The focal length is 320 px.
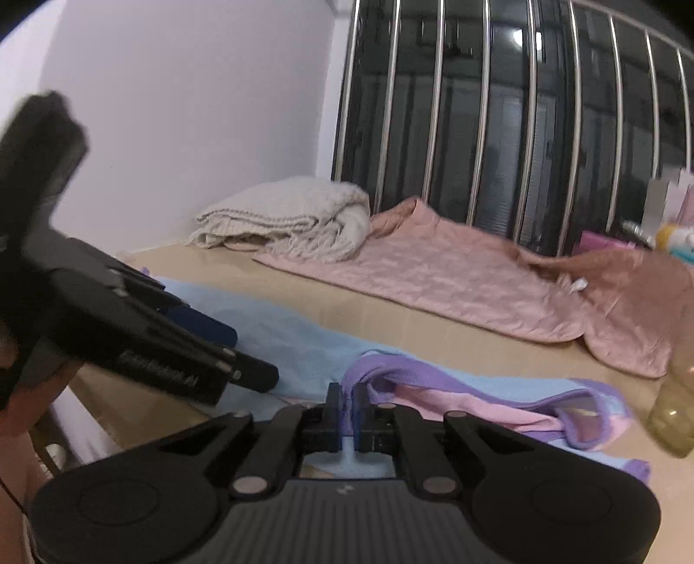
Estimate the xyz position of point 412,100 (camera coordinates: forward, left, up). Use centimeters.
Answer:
(77.7, -19.1, 62.3)

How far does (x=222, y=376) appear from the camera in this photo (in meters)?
0.124

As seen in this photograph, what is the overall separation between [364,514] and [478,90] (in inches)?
39.50

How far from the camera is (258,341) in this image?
0.784 ft

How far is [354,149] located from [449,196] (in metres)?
0.344

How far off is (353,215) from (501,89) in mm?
628

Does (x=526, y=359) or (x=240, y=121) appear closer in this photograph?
(x=526, y=359)

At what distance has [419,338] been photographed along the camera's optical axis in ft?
0.995

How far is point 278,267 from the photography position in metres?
0.466

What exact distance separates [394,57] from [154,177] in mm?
724

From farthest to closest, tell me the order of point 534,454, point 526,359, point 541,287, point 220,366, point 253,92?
point 253,92, point 541,287, point 526,359, point 220,366, point 534,454

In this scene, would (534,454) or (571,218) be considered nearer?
(534,454)

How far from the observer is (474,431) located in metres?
0.079

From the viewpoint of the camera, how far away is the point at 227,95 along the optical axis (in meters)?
0.579

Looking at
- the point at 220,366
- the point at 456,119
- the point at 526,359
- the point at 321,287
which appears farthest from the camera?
the point at 456,119

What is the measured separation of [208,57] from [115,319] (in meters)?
0.714

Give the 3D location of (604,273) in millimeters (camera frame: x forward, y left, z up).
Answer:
(457, -481, 77)

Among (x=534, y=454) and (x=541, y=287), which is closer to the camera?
(x=534, y=454)

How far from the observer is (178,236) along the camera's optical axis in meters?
0.603

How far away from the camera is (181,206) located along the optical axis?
0.587 metres

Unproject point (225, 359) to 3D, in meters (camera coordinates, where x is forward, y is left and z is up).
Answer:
(0.138, 0.055, -0.020)

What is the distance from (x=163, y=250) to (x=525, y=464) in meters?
0.636

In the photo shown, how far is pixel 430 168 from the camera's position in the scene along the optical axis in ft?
2.588
